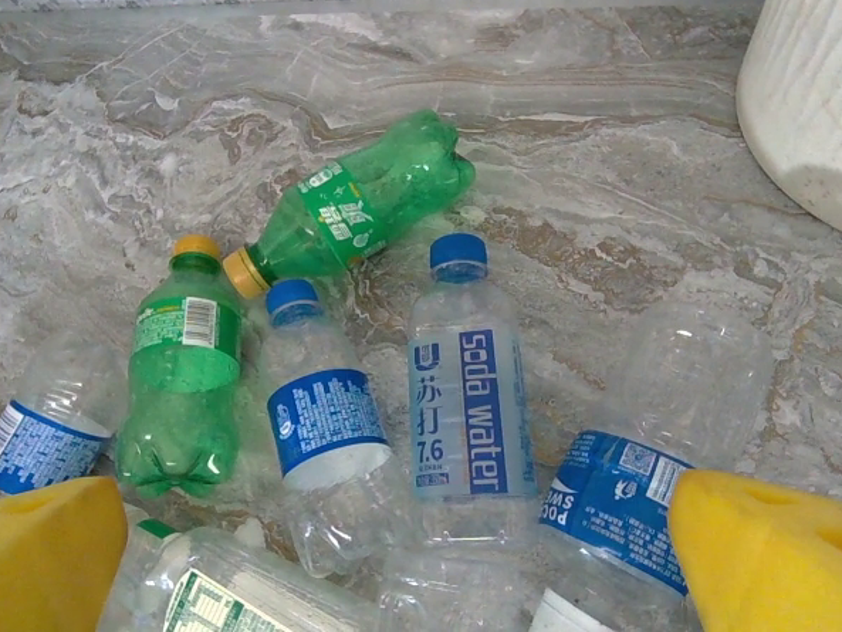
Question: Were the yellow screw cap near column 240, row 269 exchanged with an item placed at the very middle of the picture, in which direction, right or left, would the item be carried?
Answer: left

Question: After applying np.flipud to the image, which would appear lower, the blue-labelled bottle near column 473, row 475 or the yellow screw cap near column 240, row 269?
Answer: the yellow screw cap

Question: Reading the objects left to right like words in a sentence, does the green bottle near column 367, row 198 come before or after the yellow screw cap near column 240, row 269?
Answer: after

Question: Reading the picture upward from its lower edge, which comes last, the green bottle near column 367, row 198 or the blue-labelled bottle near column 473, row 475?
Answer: the green bottle

